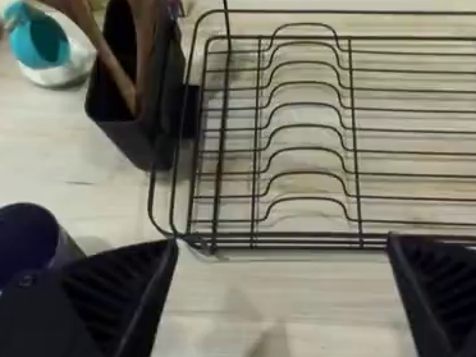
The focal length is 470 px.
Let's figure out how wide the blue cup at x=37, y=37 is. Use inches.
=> 2.3
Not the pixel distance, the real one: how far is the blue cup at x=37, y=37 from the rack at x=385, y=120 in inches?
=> 15.5
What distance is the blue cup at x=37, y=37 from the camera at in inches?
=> 19.7
